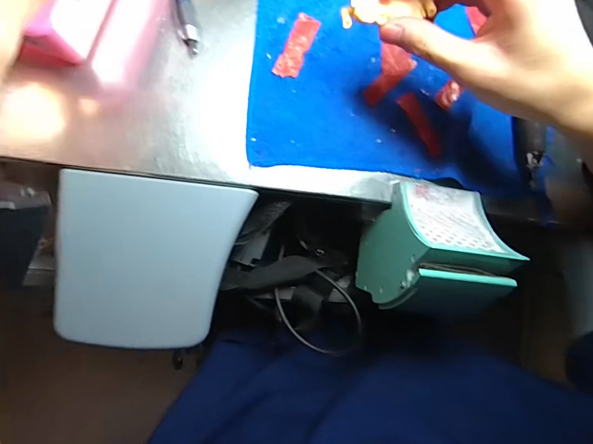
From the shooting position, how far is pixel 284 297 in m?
0.414

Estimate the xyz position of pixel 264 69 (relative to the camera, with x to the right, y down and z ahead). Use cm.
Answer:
(-2.7, -12.8, 30.5)

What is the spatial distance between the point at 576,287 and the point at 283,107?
1.147 ft

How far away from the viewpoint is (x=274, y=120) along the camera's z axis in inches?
12.04

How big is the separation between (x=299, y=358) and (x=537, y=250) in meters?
0.291

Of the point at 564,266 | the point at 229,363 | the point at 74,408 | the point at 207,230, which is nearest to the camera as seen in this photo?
the point at 207,230

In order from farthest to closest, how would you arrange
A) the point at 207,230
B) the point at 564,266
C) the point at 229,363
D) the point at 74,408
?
the point at 74,408
the point at 229,363
the point at 564,266
the point at 207,230

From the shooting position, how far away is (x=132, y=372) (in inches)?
39.21

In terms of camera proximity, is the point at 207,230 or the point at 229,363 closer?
the point at 207,230

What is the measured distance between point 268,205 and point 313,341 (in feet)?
0.615

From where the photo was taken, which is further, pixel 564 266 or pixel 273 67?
pixel 564 266

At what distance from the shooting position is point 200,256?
12.01 inches

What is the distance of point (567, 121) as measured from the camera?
0.229m

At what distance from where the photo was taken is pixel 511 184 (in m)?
0.334

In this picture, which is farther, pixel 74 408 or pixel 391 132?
pixel 74 408

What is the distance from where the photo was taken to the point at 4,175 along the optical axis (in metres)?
0.388

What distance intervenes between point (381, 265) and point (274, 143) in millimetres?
142

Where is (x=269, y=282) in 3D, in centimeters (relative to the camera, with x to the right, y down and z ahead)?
(-3.0, 6.5, 39.3)

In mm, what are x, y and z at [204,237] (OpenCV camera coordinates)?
(-76, 13, 303)

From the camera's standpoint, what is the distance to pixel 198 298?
0.313 metres

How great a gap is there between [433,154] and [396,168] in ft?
0.120

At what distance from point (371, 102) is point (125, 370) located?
99.5 cm

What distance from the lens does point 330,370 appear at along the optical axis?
0.397 m
